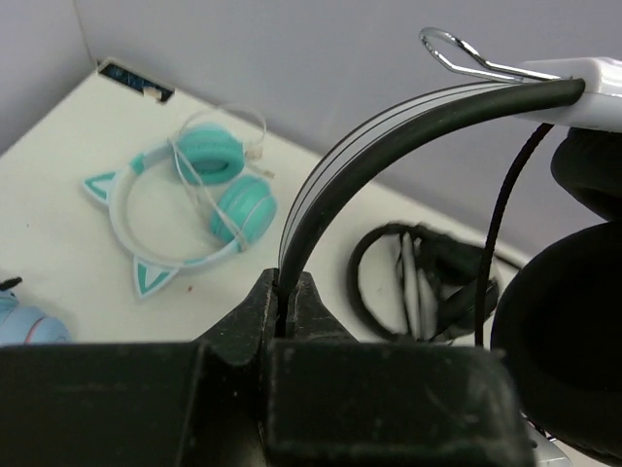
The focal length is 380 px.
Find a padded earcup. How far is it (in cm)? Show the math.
Position in the image: (558, 316)
Endpoints: (556, 242), (556, 436)
Apparent size = 436 − 242 = 194 px
Real size ≈ 7.8 cm
Depth = focal length × real size ÷ apparent size = 380 × 7.8 ÷ 194 = 15.3 cm
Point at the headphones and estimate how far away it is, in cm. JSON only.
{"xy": [208, 156], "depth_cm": 46.0}
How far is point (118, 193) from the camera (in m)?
0.45
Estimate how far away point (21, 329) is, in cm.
32.1
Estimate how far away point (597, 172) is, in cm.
12.8
